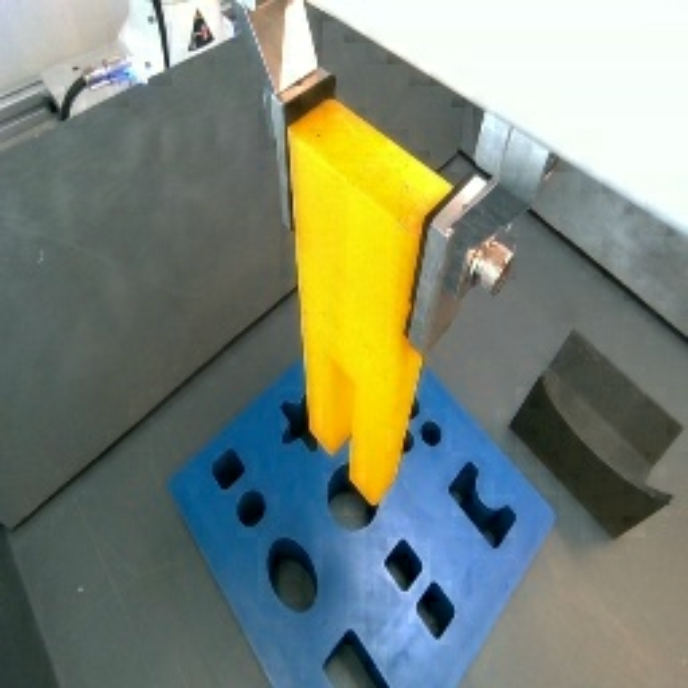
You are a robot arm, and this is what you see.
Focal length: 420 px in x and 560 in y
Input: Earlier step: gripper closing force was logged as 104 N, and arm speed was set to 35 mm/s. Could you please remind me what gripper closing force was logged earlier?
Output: The gripper closing force was logged as 104 N.
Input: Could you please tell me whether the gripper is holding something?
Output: Yes, the gripper is holding a yellow block.
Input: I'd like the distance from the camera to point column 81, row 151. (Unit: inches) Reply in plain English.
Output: 14.1 inches or so.
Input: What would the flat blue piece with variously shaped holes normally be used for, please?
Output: Fitting matching shapes into its holes.
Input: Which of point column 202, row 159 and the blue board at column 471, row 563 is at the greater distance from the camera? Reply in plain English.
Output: Point column 202, row 159, I'd say.
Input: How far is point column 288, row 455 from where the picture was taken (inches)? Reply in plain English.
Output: 13.9 inches.
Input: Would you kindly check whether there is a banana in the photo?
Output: No, there isn't one.
